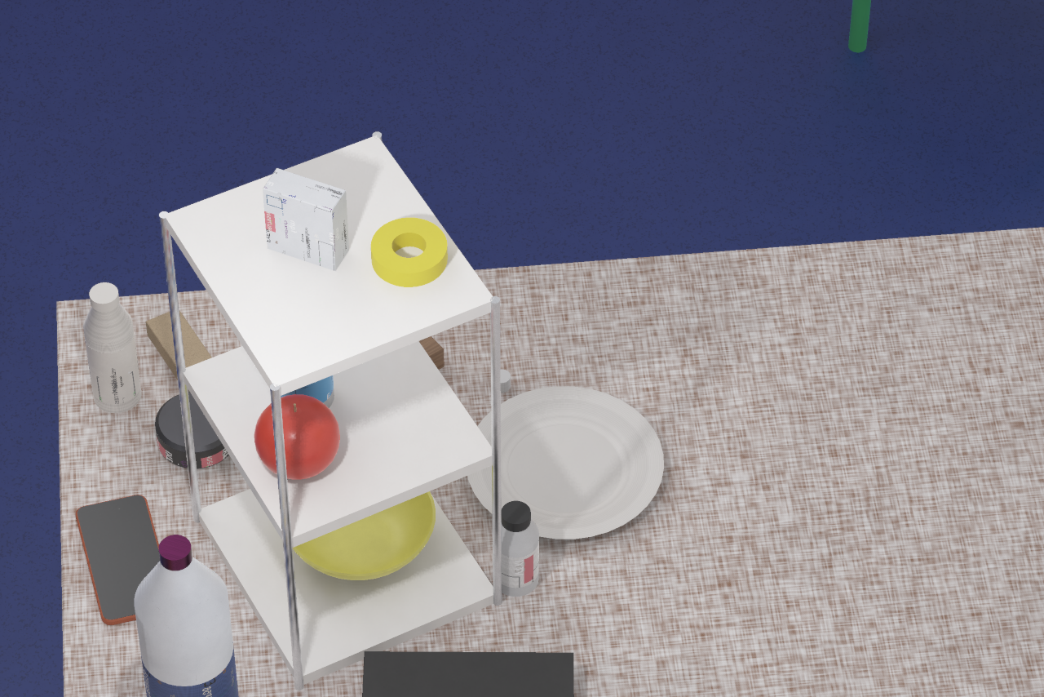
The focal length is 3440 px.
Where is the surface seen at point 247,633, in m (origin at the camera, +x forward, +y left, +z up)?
(3.483, 0.278, -0.289)

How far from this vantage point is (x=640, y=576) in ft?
11.586

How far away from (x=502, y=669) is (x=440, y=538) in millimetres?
194

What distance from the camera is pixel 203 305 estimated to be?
3.779 metres

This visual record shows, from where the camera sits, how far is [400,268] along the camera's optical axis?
316.5cm

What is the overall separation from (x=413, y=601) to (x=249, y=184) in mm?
493

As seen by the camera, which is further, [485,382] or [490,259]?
[490,259]

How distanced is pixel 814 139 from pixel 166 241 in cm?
212.5

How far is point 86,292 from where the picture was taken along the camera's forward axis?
5014 mm

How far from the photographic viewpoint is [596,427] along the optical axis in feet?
11.994

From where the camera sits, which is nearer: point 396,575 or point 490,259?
point 396,575

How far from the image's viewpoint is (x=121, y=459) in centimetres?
363.4

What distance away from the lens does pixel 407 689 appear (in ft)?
11.133

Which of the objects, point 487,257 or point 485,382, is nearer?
point 485,382

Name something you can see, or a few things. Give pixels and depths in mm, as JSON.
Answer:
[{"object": "bottle", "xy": [184, 627], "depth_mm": 3188}]

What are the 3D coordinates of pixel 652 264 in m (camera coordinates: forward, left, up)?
(3.820, -0.144, 0.093)

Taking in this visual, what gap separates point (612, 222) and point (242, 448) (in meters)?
1.839

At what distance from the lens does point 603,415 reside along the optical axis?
3661 millimetres
